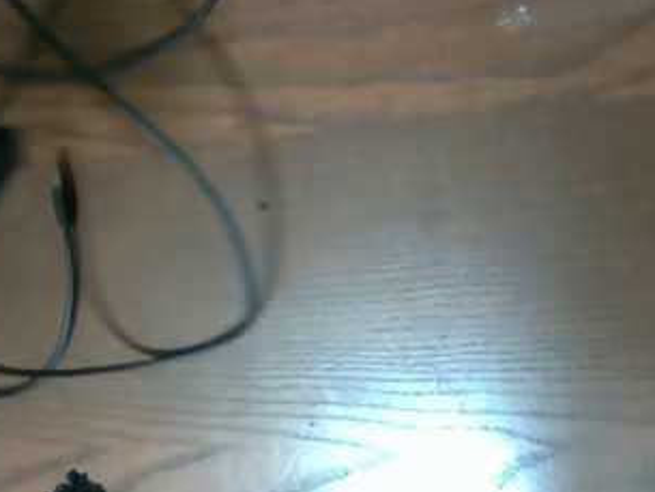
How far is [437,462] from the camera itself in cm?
38.4

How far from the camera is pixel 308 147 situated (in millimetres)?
374

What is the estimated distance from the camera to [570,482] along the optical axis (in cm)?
36.3

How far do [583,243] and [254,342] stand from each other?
0.620 feet

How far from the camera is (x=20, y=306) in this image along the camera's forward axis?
17.51 inches

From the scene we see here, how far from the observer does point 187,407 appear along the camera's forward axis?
424 millimetres

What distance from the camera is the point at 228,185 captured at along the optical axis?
0.391 m

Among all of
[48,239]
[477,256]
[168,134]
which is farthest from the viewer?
[48,239]

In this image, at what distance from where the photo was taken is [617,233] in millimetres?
336

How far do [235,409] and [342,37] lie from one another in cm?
21.9

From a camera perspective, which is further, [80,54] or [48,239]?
[48,239]

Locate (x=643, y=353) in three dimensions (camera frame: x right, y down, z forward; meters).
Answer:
(0.160, 0.054, 0.341)

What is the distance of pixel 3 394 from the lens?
462 mm

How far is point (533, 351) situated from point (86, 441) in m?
0.285

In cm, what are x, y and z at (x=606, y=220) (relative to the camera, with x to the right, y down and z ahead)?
(13.8, -1.3, 33.6)

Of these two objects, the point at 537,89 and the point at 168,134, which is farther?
the point at 168,134

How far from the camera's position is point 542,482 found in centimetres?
36.8

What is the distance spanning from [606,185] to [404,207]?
0.101 metres

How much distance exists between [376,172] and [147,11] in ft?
0.501

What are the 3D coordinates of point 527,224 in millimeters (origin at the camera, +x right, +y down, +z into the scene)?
(101, -11, 348)

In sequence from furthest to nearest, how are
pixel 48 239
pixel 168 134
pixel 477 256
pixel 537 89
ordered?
pixel 48 239
pixel 168 134
pixel 477 256
pixel 537 89

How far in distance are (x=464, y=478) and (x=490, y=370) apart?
6.6 cm

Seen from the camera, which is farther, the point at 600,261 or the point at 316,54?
the point at 316,54
